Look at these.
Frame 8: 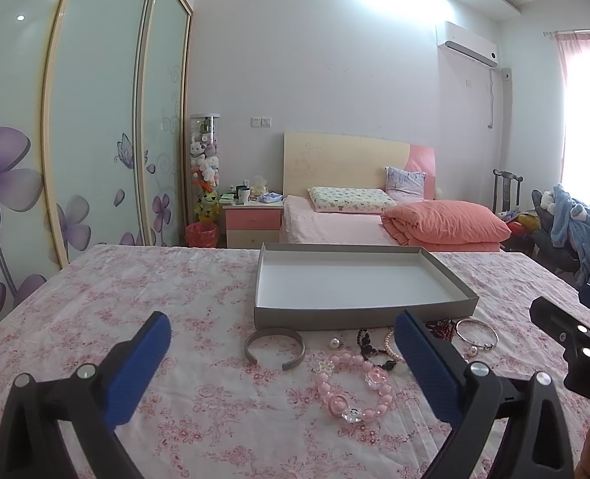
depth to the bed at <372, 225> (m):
1.71
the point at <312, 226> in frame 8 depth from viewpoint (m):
1.65
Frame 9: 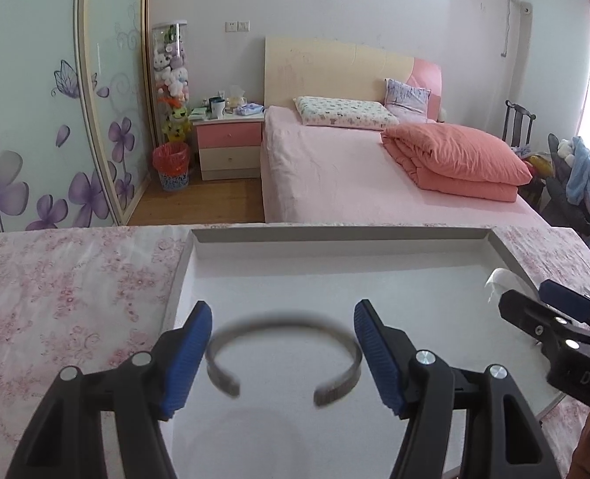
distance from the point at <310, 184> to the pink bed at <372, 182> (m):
0.27
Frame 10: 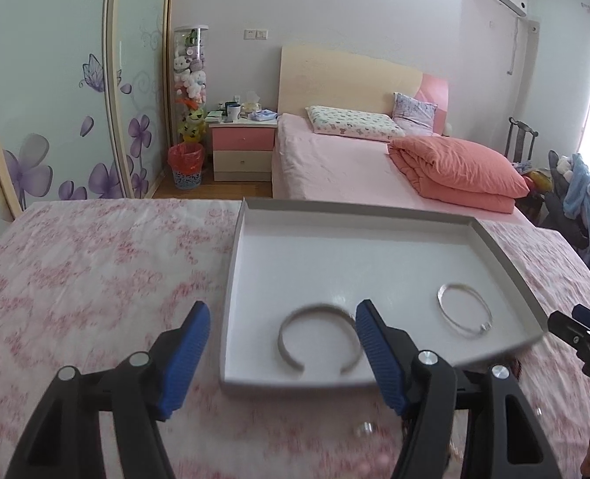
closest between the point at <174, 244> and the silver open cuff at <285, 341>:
silver open cuff at <285, 341>
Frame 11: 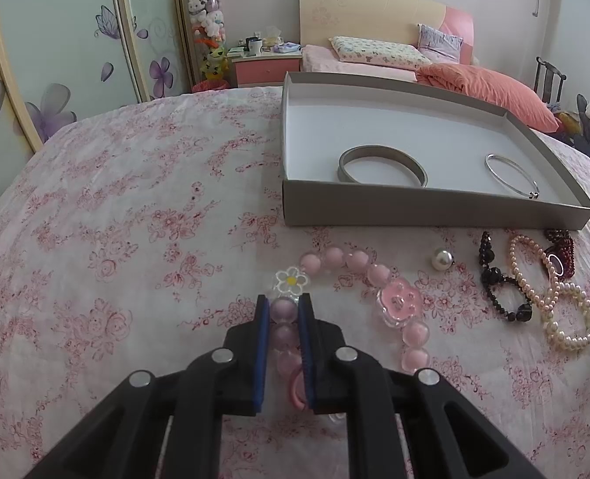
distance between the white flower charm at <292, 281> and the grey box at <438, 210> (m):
0.10
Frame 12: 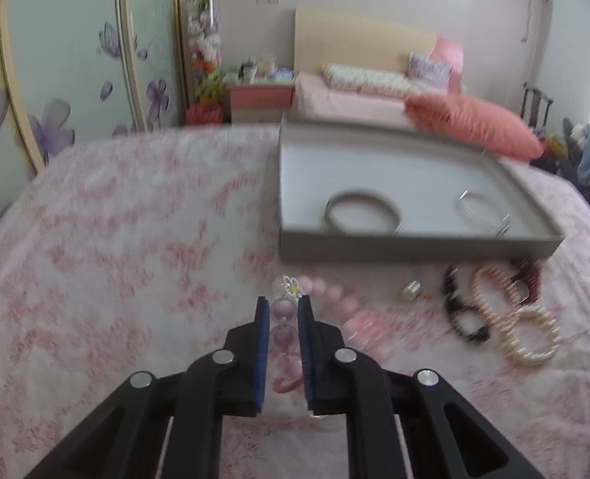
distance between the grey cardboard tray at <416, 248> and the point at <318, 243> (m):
0.08
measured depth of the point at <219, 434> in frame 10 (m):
0.13
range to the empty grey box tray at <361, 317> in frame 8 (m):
0.31
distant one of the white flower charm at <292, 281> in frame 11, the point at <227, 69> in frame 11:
point at <227, 69> in frame 11
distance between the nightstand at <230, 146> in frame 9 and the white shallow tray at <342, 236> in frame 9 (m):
1.65
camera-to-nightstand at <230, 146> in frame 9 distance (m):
1.69
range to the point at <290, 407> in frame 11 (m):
0.10
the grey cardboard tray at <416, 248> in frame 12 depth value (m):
0.19
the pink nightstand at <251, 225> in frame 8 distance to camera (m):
2.09
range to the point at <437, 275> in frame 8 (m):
0.44
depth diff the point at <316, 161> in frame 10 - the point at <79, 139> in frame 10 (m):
0.44
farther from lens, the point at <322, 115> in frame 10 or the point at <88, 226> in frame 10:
point at <322, 115> in frame 10
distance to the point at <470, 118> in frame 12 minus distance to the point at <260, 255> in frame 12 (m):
0.75
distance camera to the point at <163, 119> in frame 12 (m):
1.53
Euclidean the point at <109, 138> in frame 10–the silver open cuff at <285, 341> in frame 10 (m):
1.42
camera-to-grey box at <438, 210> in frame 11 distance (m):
0.15
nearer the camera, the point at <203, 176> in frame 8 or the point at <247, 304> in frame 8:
point at <247, 304> in frame 8
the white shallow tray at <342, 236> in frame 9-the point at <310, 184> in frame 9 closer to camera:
white shallow tray at <342, 236> in frame 9
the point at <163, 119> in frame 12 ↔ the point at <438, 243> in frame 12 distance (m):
1.86
